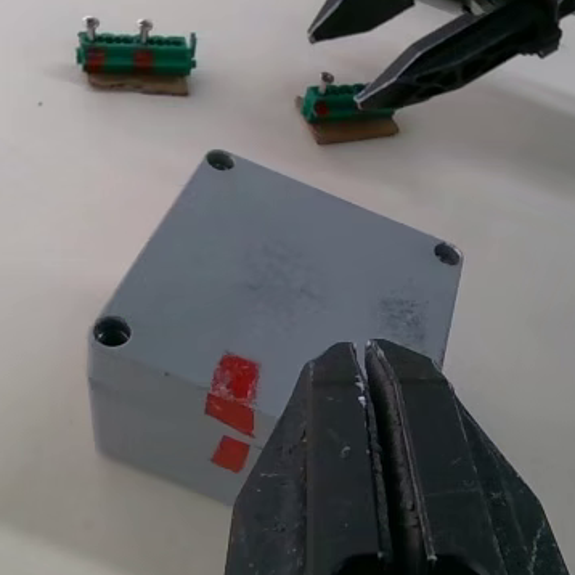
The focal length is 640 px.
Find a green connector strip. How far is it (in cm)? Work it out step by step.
Position in the image: (110, 55)
Opposite edges: (76, 53), (195, 55)
Apparent size = √((195 - 76)² + (55 - 53)²) = 119 px
Actual size ≈ 4.9 cm
Distance from the camera = focal length · actual size / apparent size = 640 · 4.9 / 119 = 26.4 cm
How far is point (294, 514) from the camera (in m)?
0.063
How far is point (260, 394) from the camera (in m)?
0.133
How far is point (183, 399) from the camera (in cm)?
14.5
